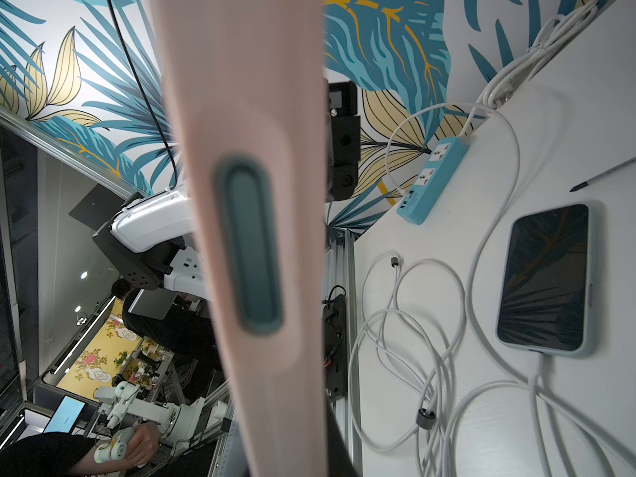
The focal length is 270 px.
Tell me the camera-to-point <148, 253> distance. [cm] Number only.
40.5
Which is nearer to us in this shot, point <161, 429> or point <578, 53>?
point <578, 53>
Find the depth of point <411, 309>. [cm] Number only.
43.3
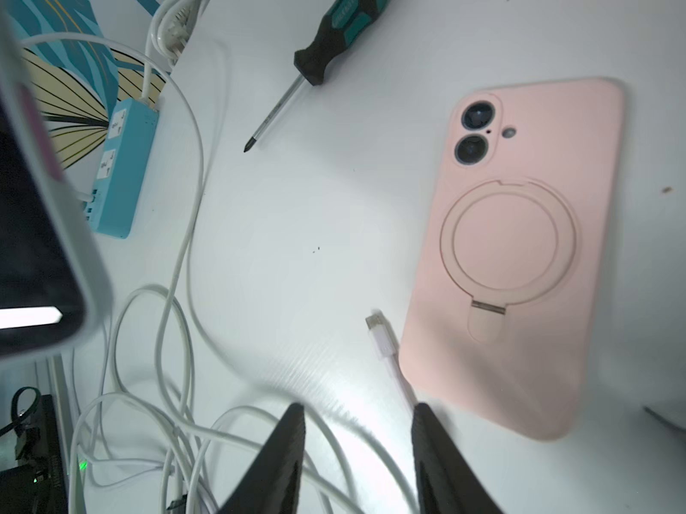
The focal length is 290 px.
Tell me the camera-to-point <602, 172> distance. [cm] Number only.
12.2
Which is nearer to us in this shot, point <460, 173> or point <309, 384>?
point <460, 173>
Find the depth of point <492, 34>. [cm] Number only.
16.5
